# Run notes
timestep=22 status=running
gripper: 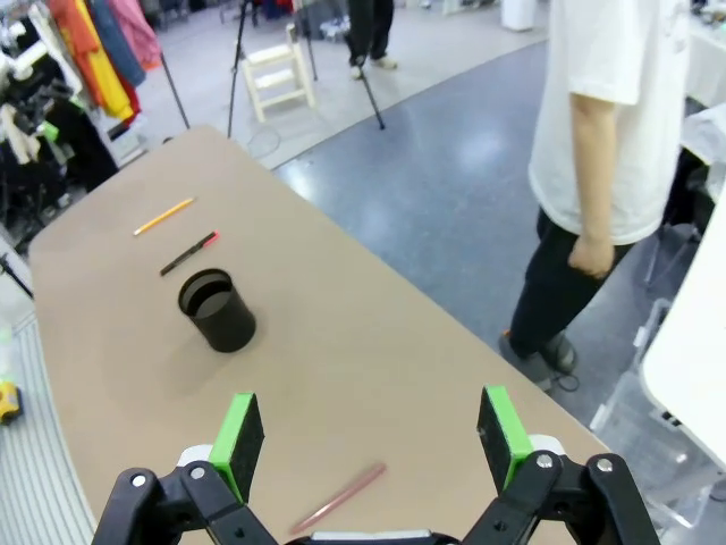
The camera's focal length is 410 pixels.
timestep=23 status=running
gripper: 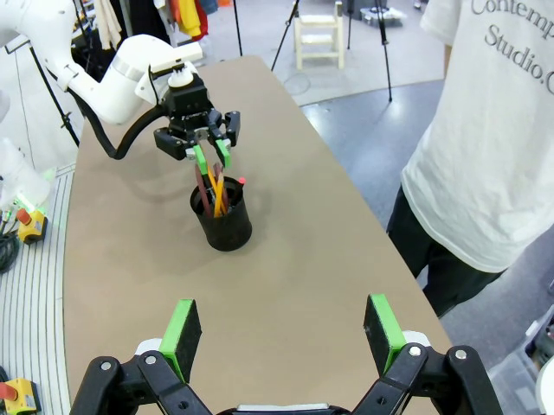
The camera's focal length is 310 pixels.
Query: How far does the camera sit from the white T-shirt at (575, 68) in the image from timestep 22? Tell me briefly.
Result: Close to 47cm.
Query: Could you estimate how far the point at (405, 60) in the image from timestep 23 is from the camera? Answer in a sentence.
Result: Its depth is about 275cm.
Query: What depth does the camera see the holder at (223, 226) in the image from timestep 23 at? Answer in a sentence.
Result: That's 47cm.
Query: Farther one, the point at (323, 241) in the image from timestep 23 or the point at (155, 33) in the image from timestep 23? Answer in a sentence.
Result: The point at (155, 33) in the image from timestep 23 lies farther out.
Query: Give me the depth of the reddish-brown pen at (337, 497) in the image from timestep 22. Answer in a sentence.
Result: That's 44cm.
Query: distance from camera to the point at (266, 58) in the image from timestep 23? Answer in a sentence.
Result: The camera is 276cm from the point at (266, 58) in the image from timestep 23.
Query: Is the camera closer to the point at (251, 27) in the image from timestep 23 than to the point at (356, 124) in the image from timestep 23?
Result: no
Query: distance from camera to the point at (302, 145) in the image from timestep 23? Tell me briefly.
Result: 67cm.
